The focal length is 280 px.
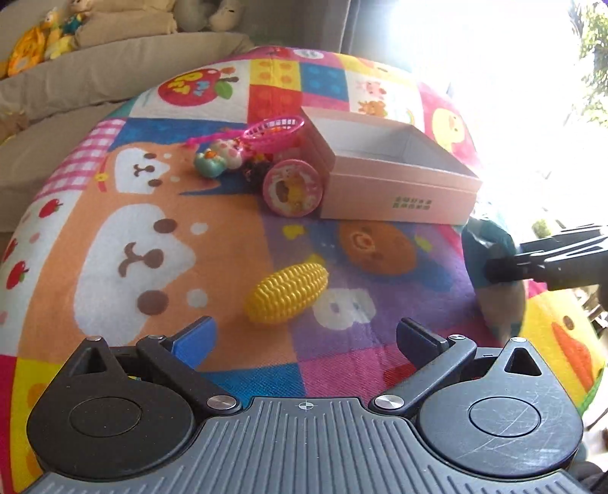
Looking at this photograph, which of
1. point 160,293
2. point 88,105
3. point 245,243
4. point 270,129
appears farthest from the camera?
point 88,105

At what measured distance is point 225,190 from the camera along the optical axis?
296mm

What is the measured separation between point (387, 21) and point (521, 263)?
47.22 inches

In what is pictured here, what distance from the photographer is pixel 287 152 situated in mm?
341

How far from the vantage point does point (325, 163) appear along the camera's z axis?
0.262 m

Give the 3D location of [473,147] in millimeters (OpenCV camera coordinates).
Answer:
(456, -280, 634)

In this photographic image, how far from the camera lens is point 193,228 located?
0.794ft

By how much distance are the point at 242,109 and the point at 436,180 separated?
331 mm

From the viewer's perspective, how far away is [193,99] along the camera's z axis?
400 millimetres

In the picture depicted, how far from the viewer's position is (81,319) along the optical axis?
5.71 inches

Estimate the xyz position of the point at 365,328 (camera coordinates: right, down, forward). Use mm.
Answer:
(42, 54, 191)

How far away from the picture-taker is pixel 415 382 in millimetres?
69

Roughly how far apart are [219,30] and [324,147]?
110.7cm

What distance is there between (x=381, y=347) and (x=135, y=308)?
6.71 inches

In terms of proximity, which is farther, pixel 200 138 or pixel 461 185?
pixel 200 138

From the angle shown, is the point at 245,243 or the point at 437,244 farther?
the point at 437,244

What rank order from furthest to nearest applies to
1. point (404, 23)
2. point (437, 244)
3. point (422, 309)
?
point (404, 23), point (437, 244), point (422, 309)

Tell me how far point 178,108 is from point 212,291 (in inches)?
13.99

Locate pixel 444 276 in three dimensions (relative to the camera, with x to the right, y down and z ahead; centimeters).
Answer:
(13.2, 2.5, 24.6)

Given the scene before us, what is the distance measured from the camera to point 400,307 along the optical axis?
0.690 ft

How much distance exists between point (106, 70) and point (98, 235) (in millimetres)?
1106

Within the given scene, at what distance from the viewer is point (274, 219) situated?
271 mm

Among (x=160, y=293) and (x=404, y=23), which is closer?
(x=160, y=293)
